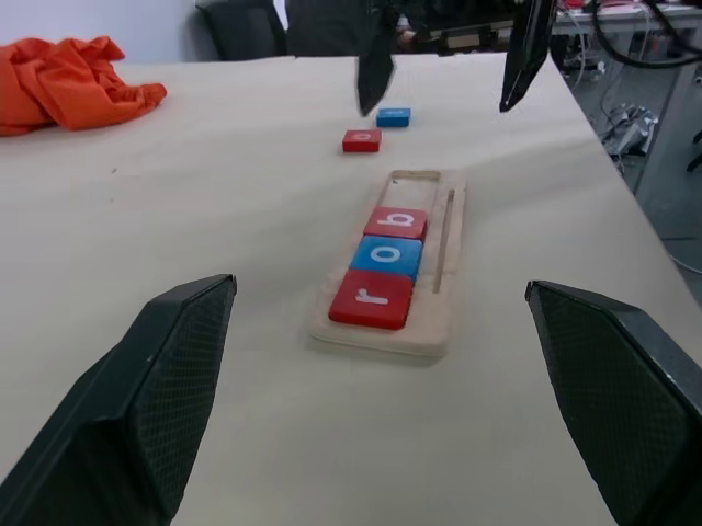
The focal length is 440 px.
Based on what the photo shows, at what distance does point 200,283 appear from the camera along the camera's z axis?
9.0 cm

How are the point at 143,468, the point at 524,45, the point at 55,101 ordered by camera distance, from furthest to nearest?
the point at 55,101 → the point at 524,45 → the point at 143,468

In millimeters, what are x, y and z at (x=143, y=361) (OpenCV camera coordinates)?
(-30, 14, 62)

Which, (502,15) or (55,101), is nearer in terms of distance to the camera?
(502,15)

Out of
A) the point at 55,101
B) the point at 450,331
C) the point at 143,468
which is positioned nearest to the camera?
the point at 143,468

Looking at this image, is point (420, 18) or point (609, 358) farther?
point (420, 18)

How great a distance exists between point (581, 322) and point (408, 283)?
0.332ft

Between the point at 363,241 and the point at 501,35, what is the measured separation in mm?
154

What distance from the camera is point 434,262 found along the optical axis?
7.68 inches

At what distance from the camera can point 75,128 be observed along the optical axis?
432mm

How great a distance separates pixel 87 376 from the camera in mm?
62

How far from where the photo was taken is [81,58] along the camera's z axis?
44.7cm

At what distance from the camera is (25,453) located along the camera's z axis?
0.055m

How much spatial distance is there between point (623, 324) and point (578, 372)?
0.015 m

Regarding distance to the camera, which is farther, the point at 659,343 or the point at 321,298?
the point at 321,298

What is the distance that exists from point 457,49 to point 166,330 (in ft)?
0.876

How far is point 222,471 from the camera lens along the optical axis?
4.08 inches

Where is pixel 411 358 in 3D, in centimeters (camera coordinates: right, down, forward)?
(2.2, 3.4, 16.0)

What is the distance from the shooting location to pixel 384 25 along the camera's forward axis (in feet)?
0.833

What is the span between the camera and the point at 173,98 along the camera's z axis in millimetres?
529

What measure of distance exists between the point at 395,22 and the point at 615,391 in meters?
0.250

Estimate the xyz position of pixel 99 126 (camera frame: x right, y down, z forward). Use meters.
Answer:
(-0.261, -0.147, 0.441)
